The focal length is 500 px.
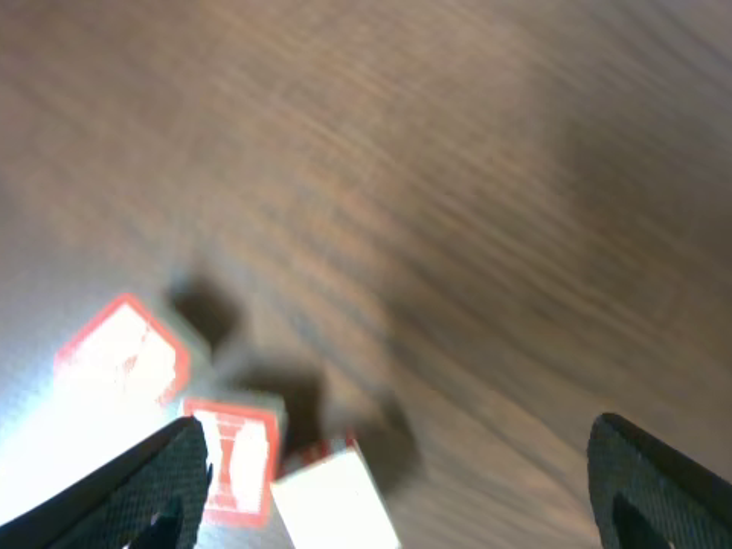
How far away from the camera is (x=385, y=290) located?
7.54 inches

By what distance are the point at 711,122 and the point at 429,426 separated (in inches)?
7.11

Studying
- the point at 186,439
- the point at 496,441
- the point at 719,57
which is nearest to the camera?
the point at 186,439

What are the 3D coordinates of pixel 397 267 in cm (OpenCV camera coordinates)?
(1.2, -0.3, 19.2)

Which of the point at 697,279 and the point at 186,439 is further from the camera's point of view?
the point at 697,279

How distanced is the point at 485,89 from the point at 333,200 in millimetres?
79

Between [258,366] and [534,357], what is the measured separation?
4.22 inches

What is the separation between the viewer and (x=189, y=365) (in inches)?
6.21

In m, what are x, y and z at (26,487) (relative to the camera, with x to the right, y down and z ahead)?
(-0.117, 0.074, 0.176)

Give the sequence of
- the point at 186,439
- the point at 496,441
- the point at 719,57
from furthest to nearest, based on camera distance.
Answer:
the point at 719,57 → the point at 496,441 → the point at 186,439

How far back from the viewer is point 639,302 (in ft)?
0.655

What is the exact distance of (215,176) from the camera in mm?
190

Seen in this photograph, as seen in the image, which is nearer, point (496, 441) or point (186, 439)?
point (186, 439)

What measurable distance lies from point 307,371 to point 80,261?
9.1cm

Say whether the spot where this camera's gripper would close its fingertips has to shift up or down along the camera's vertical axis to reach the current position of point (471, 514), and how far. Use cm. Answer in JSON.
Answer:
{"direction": "down", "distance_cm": 5.8}

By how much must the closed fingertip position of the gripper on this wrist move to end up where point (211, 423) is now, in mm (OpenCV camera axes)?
(-52, 11, 59)

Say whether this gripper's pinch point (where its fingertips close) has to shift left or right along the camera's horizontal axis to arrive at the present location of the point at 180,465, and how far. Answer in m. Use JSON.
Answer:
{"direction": "left", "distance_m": 0.036}

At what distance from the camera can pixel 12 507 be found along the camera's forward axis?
17.5 centimetres

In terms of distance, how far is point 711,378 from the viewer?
0.200 m

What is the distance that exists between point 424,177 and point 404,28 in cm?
6.3

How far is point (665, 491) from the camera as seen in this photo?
65mm

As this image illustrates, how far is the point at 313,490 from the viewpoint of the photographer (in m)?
0.155

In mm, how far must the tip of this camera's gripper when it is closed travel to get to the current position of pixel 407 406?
96

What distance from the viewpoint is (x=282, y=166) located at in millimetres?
192

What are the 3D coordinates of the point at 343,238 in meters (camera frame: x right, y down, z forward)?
(-0.008, -0.014, 0.192)
